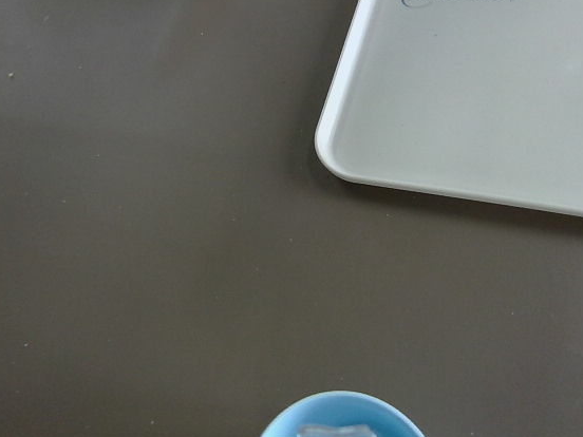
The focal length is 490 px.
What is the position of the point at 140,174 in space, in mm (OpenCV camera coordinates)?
(-116, -34, 377)

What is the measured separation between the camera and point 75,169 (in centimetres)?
39.7

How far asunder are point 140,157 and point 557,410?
1.051 feet

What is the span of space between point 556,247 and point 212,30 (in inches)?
12.48

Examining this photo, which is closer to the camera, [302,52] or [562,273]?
[562,273]

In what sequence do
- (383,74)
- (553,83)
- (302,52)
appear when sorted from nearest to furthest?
1. (553,83)
2. (383,74)
3. (302,52)

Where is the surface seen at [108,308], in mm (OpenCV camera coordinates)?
(-125, 62, 337)

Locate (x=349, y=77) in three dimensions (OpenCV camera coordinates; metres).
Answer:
(0.042, -0.104, 0.356)

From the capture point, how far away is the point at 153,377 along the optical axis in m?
0.309

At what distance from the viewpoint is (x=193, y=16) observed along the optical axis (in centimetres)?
43.3

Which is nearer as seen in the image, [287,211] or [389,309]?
[389,309]

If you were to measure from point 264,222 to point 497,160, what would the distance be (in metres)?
0.155

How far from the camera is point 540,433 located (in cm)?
24.3

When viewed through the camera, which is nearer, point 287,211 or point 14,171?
point 287,211

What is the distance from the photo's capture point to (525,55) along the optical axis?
0.327 m

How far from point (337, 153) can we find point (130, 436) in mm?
221

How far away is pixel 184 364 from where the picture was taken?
0.307 metres

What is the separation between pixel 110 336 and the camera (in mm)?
328

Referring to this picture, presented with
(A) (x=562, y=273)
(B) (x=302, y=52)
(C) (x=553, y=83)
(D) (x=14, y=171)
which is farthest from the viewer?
(D) (x=14, y=171)

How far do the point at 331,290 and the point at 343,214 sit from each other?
51mm

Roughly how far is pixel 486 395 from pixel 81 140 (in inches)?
13.89

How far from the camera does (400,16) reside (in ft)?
1.209

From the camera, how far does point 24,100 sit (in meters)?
0.448
